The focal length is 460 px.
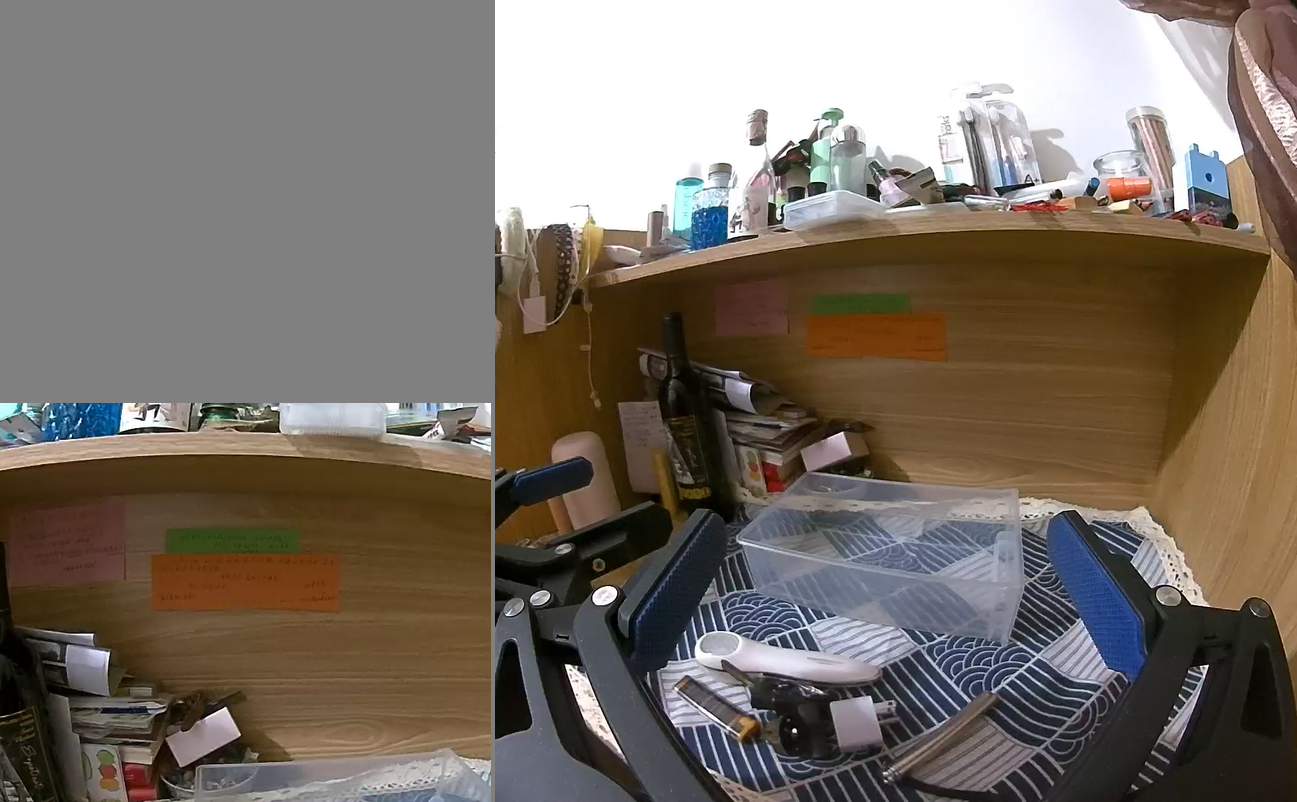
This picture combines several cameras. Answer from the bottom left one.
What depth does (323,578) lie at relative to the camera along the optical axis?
1.644 ft

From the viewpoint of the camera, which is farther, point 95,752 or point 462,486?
point 95,752

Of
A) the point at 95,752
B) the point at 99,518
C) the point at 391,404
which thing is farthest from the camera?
the point at 99,518

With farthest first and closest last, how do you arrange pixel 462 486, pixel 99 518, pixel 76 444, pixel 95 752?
1. pixel 99 518
2. pixel 95 752
3. pixel 462 486
4. pixel 76 444

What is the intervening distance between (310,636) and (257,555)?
4.31 inches

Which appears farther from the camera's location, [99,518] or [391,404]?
[99,518]

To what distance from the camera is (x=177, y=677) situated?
0.511 metres

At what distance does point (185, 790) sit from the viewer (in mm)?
420

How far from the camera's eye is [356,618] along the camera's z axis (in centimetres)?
50.7

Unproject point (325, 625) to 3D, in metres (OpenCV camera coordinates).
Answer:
(0.091, 0.025, 0.508)

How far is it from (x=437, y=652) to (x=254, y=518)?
27.0 cm

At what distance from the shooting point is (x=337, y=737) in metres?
0.525

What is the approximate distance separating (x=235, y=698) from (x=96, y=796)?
0.186 metres

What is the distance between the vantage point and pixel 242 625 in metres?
0.506

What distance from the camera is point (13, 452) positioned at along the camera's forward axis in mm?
266

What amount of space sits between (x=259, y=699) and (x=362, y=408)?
0.357 meters

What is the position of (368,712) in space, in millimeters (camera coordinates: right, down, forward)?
(148, 131, 522)

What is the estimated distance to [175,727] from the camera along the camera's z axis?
1.482 feet

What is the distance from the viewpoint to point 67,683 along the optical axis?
39.3 centimetres

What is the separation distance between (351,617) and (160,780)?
0.902ft

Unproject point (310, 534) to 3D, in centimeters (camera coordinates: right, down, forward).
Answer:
(6.9, -7.6, 49.5)

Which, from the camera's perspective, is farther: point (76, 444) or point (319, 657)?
point (319, 657)

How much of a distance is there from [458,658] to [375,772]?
0.192 m
